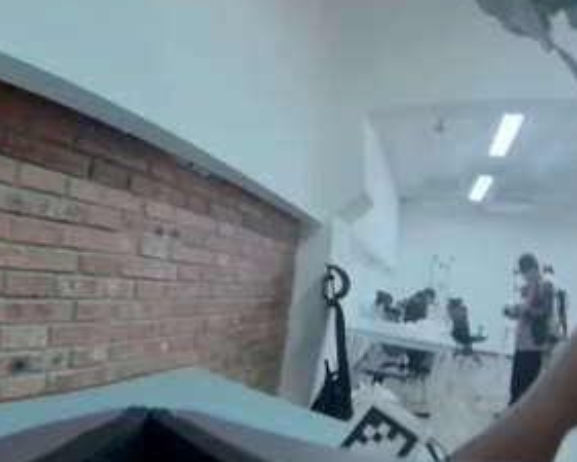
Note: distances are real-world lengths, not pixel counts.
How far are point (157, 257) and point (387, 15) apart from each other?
221.2cm

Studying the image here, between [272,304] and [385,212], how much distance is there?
341.4cm

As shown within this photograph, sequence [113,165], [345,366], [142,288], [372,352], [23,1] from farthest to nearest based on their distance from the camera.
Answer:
[372,352] → [345,366] → [142,288] → [113,165] → [23,1]

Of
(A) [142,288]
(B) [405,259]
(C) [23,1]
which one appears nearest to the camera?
(C) [23,1]

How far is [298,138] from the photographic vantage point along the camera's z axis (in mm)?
1468

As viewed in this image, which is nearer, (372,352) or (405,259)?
(372,352)

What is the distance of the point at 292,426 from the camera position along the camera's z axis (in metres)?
0.691

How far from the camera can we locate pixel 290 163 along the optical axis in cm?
136.5

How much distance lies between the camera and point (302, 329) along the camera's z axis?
176.3cm

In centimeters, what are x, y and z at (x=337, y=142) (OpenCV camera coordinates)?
(30.1, -50.9, 193.6)

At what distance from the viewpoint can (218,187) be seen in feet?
3.642

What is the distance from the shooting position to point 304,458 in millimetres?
76

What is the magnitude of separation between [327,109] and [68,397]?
1.952m

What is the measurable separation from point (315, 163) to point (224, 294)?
0.863m

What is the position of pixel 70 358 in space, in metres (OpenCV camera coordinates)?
(-0.466, 0.294, 0.544)

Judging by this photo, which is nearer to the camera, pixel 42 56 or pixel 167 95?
pixel 42 56

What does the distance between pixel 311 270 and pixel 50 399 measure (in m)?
1.485

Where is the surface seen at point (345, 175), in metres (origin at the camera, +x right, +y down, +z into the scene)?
(0.326, -0.306, 1.872)

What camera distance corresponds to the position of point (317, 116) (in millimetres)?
1744

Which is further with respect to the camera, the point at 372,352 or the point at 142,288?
the point at 372,352

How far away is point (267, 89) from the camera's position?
118.3cm

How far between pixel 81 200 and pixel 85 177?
2.17 inches

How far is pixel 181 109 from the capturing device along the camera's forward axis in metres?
0.721
